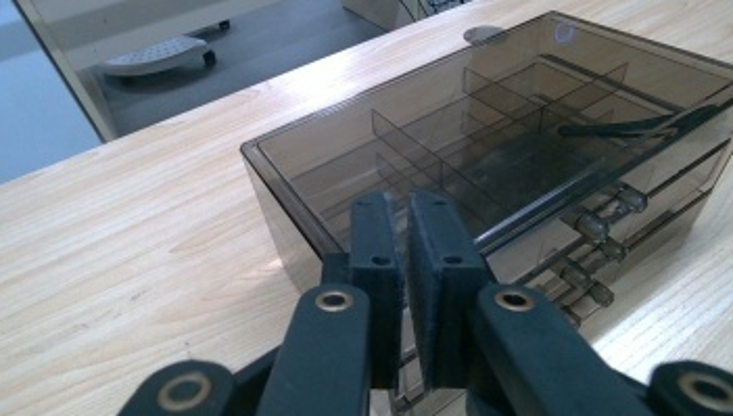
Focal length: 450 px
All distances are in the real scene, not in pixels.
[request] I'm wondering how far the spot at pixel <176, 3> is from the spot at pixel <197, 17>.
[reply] 0.070 meters
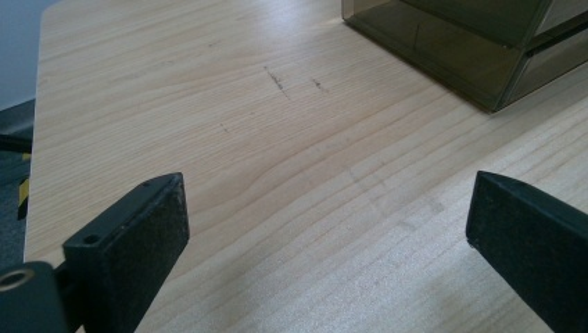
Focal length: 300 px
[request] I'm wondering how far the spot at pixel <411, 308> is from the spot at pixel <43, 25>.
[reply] 0.386 meters
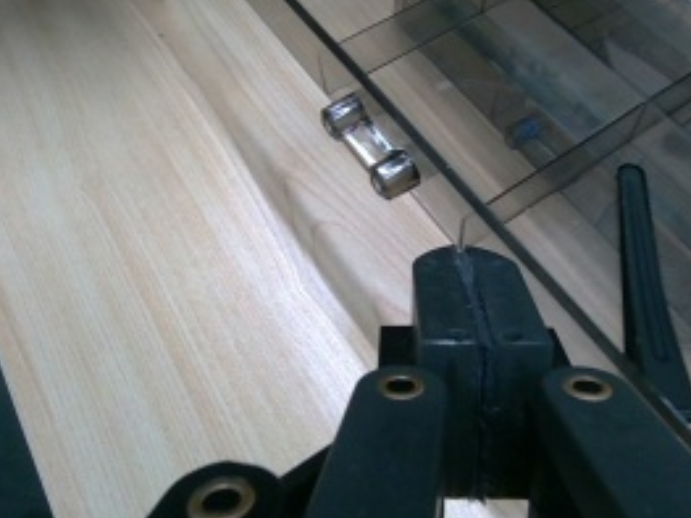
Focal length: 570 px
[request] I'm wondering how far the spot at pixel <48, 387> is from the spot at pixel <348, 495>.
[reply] 0.195 meters
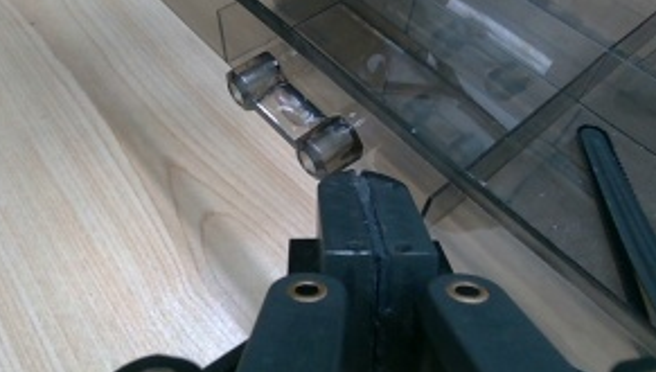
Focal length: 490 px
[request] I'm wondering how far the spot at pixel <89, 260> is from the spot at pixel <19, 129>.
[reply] 0.073 meters
